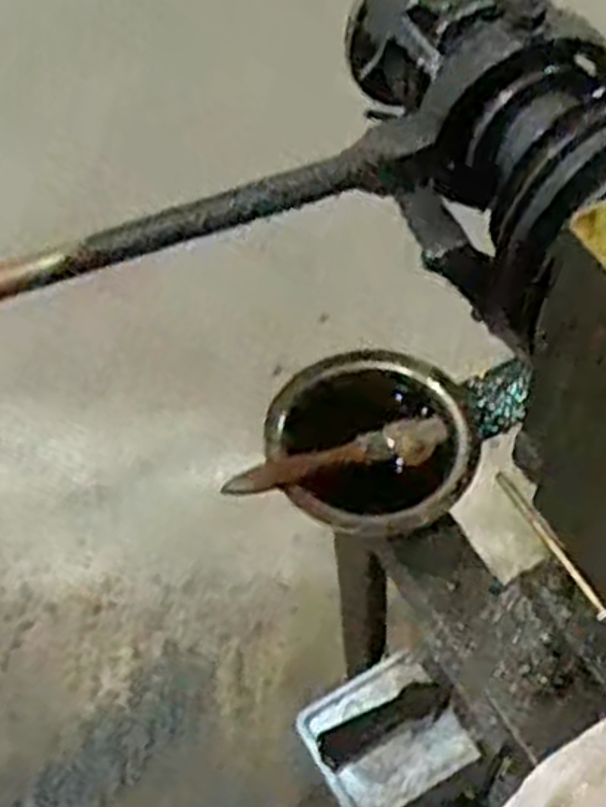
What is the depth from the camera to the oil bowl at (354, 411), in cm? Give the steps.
Edge pixels: (263, 444), (482, 444)
True size across the view ≈ 14.1 cm
Size in the image = 482 − 263 = 219 px
Focal length ≈ 1020 px
Distance from the camera = focal length × true size / size in the image = 1020 × 14.1 / 219 = 65.7 cm
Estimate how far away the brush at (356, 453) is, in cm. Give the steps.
Edge pixels: (231, 477), (448, 438)
True size across the view ≈ 13.9 cm
Size in the image = √((448 − 231)² + (477 − 438)²) = 220 px
Distance from the camera = focal length × true size / size in the image = 1020 × 13.9 / 220 = 64.4 cm
